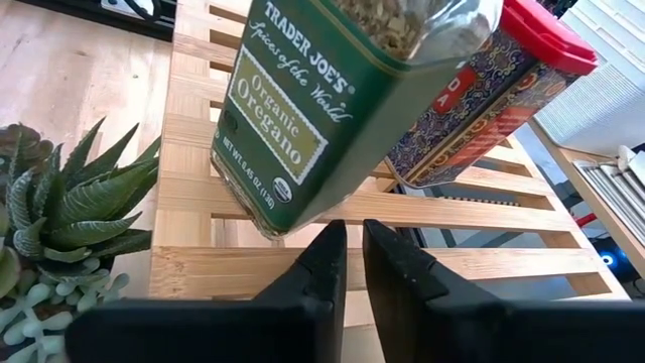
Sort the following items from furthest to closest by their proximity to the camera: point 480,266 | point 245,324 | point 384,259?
point 480,266, point 384,259, point 245,324

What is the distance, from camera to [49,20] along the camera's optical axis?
331mm

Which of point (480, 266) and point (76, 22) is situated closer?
point (480, 266)

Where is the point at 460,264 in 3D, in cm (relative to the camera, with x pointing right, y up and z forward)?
(6.2, -3.8, 14.5)

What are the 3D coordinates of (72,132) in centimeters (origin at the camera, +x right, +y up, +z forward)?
(-20.9, 4.0, 27.3)

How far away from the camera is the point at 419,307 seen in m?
0.062

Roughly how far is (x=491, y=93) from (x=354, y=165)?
6.8cm

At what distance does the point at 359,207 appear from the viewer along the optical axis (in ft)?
0.443

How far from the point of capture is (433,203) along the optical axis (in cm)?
16.2

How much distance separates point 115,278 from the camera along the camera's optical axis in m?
0.177

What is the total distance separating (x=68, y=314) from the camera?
155mm

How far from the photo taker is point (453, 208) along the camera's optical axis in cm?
16.7

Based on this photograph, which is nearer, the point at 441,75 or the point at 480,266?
the point at 441,75

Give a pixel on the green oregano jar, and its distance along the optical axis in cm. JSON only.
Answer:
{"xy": [323, 111], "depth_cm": 7.1}

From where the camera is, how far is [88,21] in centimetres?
35.3

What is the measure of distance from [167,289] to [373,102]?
0.071 meters

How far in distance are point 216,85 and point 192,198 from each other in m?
0.058
